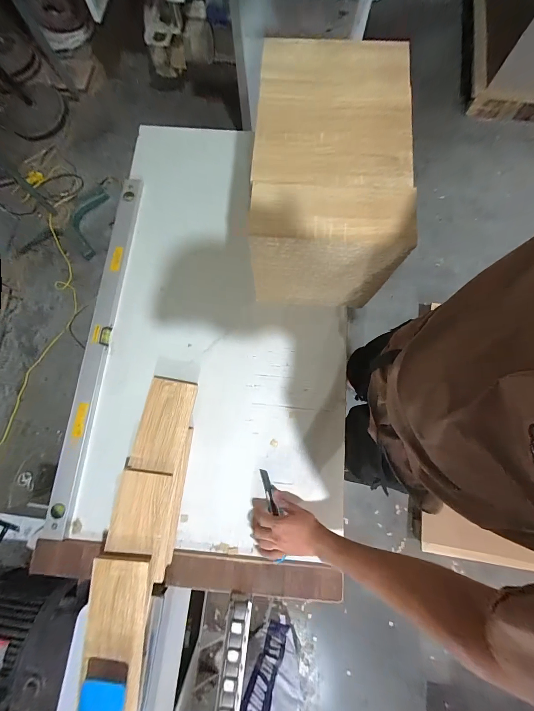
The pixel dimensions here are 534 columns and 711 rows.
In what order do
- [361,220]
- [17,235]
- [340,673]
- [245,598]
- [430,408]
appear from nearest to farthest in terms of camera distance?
[430,408], [361,220], [245,598], [340,673], [17,235]

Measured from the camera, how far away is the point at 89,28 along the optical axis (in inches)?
62.14

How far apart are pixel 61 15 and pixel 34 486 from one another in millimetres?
2536

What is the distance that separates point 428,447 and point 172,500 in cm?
54.0

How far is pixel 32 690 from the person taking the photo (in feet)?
1.828

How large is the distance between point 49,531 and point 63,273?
157.9 cm

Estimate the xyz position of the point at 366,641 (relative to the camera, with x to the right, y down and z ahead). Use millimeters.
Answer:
(500, 1446, 1374)

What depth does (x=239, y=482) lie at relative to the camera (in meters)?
0.685

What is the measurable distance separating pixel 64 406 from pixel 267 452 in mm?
1442

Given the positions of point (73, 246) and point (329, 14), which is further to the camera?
point (73, 246)

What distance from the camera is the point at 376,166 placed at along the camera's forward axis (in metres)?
0.511

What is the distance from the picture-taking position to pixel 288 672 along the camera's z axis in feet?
3.908

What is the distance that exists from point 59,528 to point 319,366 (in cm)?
74.0

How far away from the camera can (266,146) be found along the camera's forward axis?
20.11 inches

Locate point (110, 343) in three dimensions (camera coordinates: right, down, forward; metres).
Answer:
(-0.411, -0.031, 0.716)

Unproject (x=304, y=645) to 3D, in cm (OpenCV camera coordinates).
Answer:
(18.2, 139.6, 130.9)

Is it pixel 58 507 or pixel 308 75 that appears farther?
pixel 58 507

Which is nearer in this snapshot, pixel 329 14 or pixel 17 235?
pixel 329 14

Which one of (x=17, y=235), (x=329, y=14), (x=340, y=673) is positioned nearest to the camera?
(x=329, y=14)

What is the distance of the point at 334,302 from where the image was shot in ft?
2.409

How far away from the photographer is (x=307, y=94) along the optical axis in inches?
20.87

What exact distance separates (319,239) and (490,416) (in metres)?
0.370

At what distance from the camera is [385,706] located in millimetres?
1287
